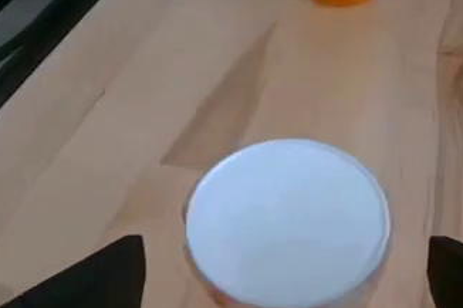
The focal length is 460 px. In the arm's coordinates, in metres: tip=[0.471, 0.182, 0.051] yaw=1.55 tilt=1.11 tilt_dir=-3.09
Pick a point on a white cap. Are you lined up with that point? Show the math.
White cap: pixel (290, 223)
Spot straight below the gripper: (296, 253)
Error right in the image ≈ 0.000 m
Error up in the image ≈ 0.000 m
Image right, in the arm's axes = (cos(yaw), sin(yaw)) = (cos(1.55), sin(1.55)) = (0.021, 1.000)
Image up, in the arm's axes = (-sin(yaw), cos(yaw)) = (-1.000, 0.021)
Move = error right × image right + error up × image up = 0.000 × (0.021, 1.000) + 0.000 × (-1.000, 0.021) = (0.000, 0.000) m
Target = tip + move = (0.471, 0.182) + (0.000, 0.000) = (0.471, 0.182) m
Distance to move = √(0.000² + 0.000²) = 0.000 m
Lined up (within 0.02 m)? 0.000 < 0.02, so yes
